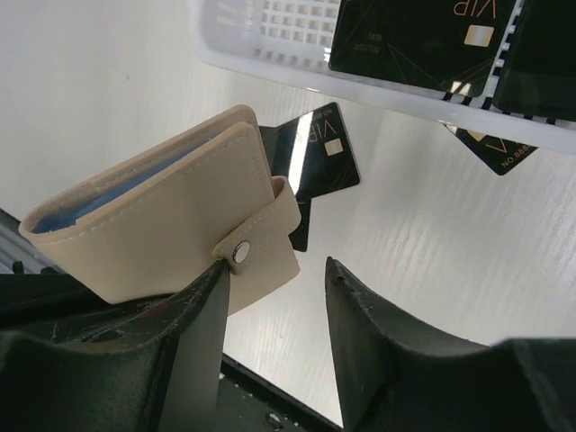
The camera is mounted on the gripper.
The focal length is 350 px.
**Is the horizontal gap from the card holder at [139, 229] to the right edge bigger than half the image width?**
yes

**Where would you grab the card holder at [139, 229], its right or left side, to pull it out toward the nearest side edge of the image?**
left

